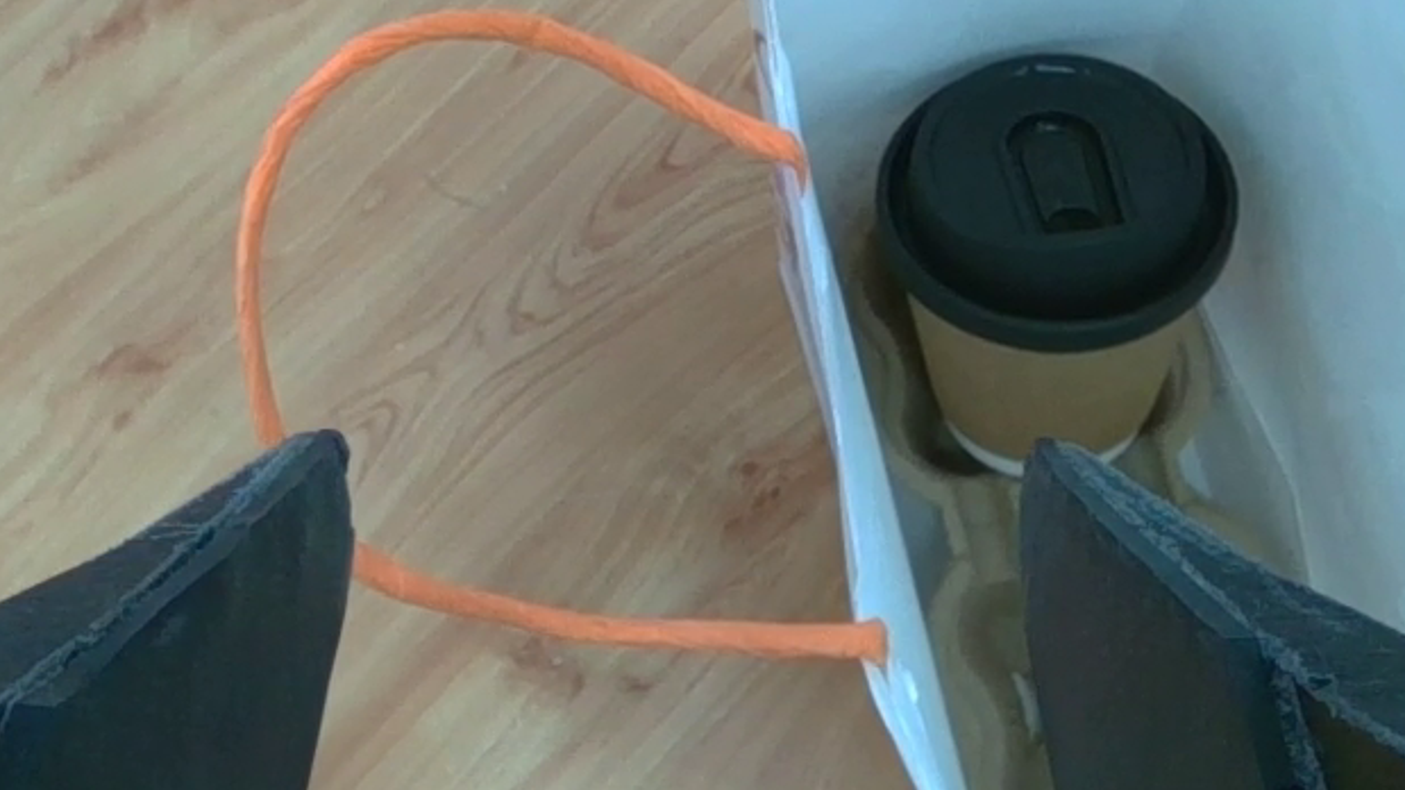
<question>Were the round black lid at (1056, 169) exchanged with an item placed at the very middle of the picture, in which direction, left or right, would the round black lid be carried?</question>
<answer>Left.</answer>
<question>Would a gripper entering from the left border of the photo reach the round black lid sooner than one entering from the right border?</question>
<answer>No.</answer>
